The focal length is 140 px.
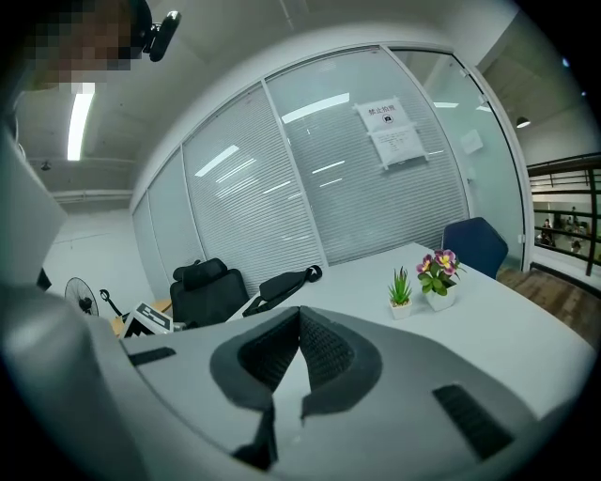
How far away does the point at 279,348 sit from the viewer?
7.3 centimetres

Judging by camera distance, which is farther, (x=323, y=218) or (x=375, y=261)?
(x=323, y=218)

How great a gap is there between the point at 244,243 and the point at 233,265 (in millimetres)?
236

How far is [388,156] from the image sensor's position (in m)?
0.69

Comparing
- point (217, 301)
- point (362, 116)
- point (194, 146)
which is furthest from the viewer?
point (194, 146)

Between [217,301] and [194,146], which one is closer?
[217,301]

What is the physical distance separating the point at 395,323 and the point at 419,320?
2.29 inches

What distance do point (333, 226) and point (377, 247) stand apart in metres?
0.30

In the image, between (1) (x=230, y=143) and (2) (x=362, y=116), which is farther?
(1) (x=230, y=143)

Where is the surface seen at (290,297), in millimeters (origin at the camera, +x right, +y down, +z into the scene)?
(-46, 278, 642)

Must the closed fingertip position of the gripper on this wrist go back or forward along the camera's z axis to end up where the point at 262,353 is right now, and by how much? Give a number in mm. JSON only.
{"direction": "back", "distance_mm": 46}

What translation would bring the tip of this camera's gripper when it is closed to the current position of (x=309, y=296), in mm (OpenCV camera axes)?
(47, 200, 487)

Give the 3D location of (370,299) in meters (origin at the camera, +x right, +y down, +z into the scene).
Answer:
(0.232, 0.201, 0.421)

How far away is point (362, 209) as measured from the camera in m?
0.80

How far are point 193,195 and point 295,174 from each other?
1.02 meters

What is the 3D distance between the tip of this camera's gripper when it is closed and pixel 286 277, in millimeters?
719

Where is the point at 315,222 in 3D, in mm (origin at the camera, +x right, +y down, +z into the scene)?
(92, -103, 875)

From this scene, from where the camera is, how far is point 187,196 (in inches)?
45.12

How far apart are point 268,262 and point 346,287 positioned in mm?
630

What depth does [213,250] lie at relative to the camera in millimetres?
1152

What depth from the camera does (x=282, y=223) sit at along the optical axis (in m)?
0.94

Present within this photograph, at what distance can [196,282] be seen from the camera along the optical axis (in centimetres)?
87.8

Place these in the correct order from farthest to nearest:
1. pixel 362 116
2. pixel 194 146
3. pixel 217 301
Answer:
pixel 194 146
pixel 217 301
pixel 362 116

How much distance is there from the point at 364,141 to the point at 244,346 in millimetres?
1024

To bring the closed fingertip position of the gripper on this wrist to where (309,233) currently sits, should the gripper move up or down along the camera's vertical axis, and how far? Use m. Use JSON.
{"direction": "up", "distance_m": 0.087}

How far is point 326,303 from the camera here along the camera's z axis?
1.611 feet

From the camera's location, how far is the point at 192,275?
2.845 feet
